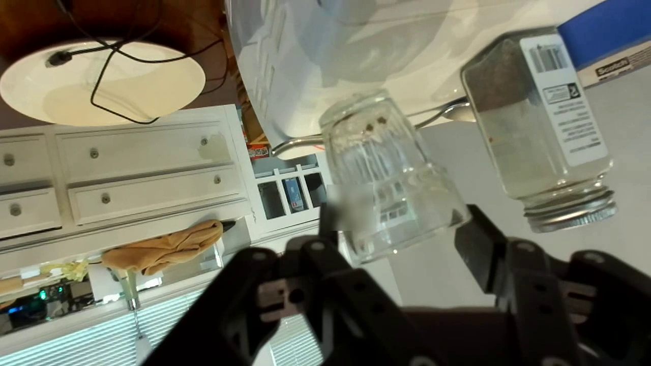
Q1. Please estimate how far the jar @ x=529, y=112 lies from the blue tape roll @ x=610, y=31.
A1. roughly 6.0 centimeters

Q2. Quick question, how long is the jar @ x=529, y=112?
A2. My estimate is 10.5 centimeters.

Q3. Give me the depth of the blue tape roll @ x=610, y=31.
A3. 19.2 centimeters.

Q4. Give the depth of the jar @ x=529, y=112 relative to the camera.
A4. 19.0 centimeters from the camera.

